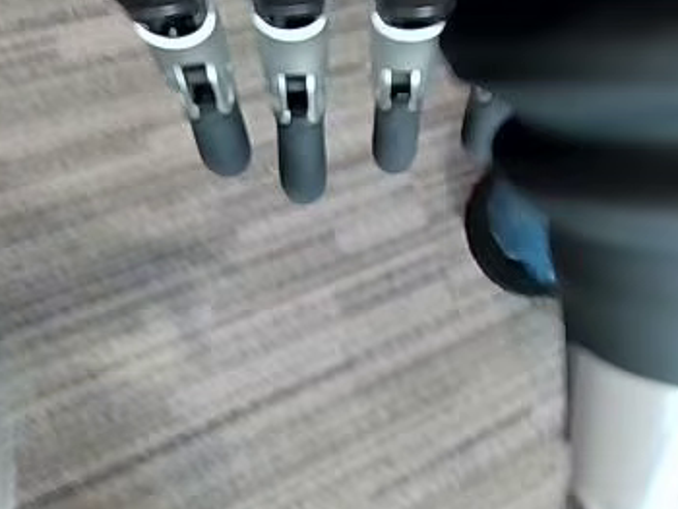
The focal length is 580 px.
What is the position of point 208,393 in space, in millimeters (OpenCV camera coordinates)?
(-124, 134, 558)

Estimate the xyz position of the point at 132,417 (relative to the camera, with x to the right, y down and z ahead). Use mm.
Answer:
(-188, 149, 534)

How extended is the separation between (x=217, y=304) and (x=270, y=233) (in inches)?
3.56

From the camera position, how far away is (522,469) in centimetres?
64.6

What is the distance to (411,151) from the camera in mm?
170

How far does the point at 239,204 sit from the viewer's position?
59.7 cm

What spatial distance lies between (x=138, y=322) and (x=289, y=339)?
0.145m

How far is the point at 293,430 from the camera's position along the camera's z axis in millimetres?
576

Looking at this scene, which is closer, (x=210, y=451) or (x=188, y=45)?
(x=188, y=45)

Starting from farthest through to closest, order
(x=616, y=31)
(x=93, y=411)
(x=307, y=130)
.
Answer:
(x=93, y=411), (x=307, y=130), (x=616, y=31)

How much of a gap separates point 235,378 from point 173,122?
25.8 centimetres

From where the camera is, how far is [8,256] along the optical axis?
52.6 centimetres

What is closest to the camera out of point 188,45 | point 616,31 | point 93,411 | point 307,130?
point 616,31

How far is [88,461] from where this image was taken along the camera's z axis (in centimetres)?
51.7

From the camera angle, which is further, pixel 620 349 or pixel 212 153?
pixel 212 153

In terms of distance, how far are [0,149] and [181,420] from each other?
292 mm

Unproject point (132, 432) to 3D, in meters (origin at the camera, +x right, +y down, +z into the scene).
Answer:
(-0.188, 0.163, 0.532)

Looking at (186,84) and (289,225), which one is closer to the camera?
(186,84)

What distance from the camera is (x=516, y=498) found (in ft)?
2.093

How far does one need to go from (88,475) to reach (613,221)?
562 mm

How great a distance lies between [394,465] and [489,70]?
1.964 feet

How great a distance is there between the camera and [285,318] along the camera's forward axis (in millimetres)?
593

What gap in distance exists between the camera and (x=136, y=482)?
52.6cm
